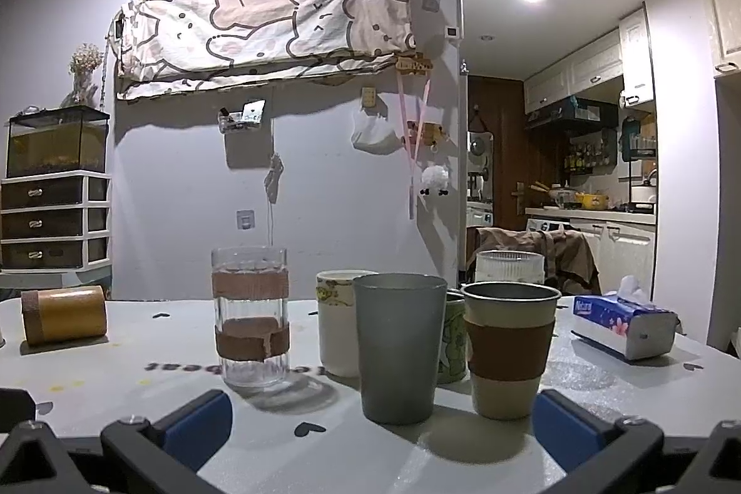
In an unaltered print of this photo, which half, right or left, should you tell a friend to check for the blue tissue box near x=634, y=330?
right
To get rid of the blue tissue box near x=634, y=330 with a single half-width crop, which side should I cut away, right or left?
right
